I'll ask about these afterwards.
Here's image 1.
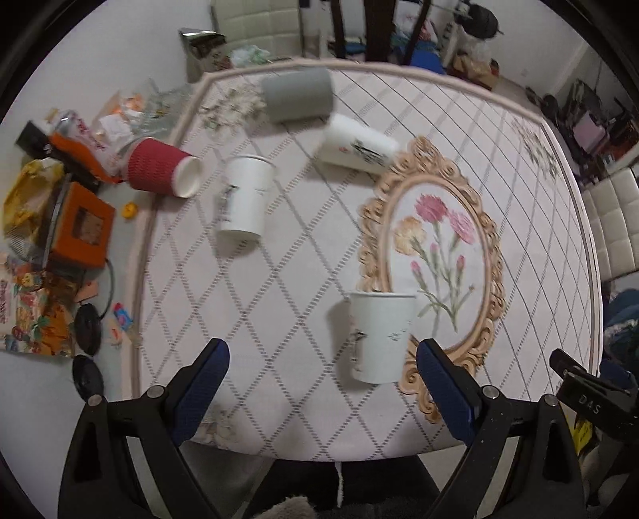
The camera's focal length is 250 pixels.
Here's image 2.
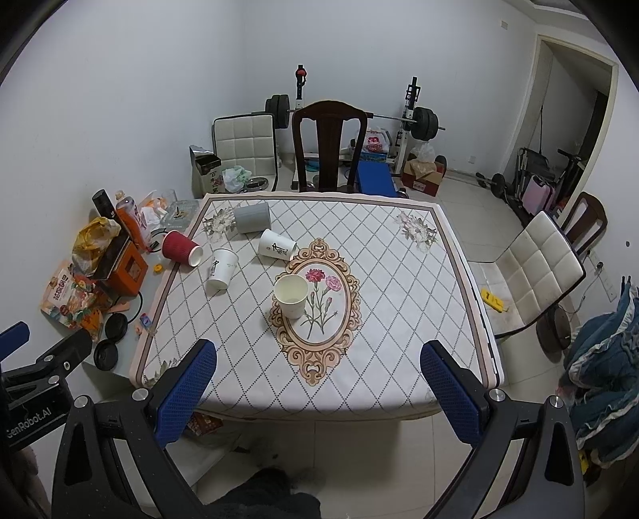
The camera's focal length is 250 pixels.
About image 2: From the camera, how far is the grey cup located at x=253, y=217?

approximately 0.672 m

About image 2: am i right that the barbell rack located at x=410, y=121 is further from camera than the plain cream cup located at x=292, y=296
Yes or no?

yes

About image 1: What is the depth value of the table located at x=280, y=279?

approximately 0.285 m

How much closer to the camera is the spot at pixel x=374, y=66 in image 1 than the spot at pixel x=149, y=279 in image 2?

0.237 m

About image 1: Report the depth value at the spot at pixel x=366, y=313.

approximately 0.218 m

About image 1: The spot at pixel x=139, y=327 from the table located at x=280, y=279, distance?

approximately 0.224 m

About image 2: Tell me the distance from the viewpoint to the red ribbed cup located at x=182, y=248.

approximately 0.598 m

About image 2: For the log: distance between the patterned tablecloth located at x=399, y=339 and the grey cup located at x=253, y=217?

approximately 0.506 m

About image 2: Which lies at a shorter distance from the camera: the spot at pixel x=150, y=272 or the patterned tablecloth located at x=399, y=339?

the patterned tablecloth located at x=399, y=339

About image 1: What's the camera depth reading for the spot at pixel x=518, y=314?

approximately 0.267 m

